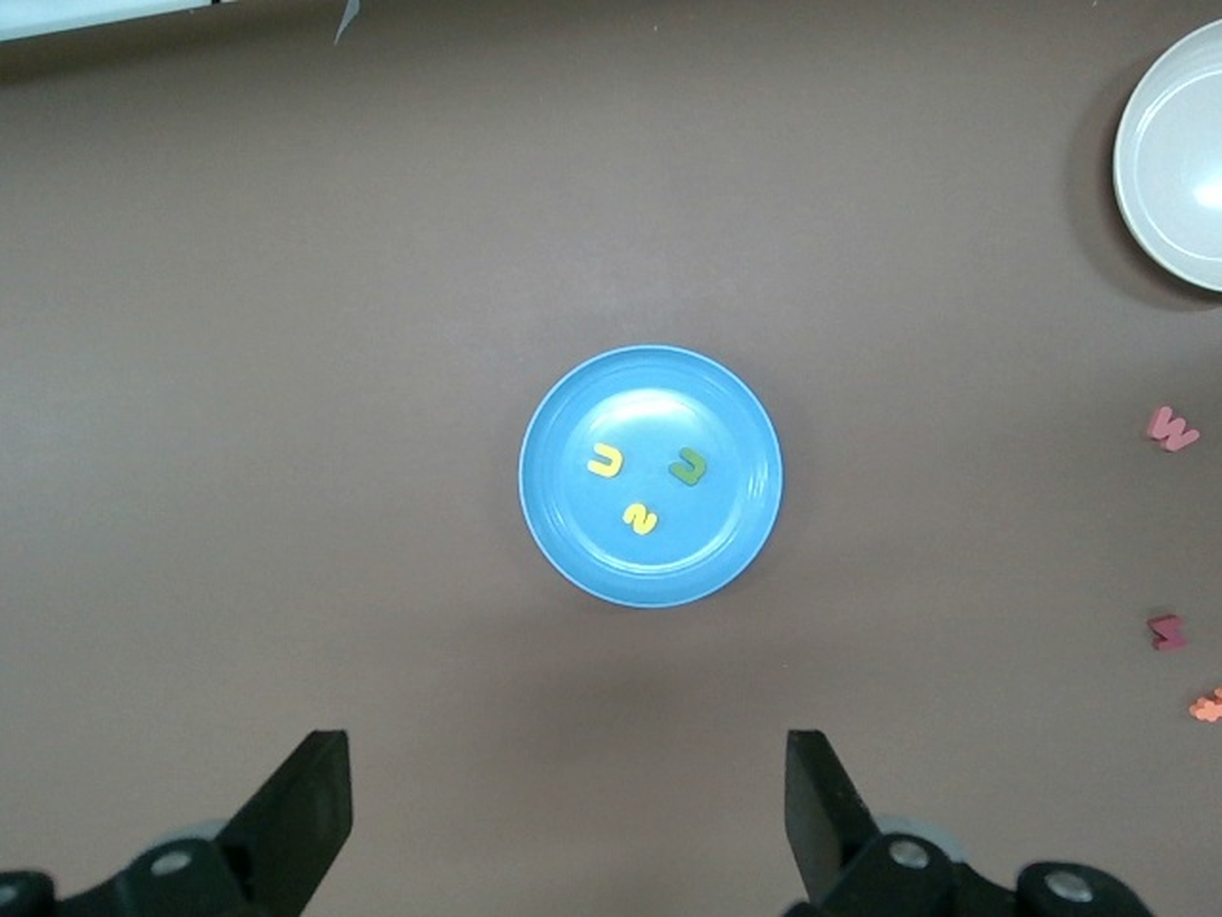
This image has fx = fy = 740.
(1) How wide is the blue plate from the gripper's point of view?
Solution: Around 19.7 centimetres
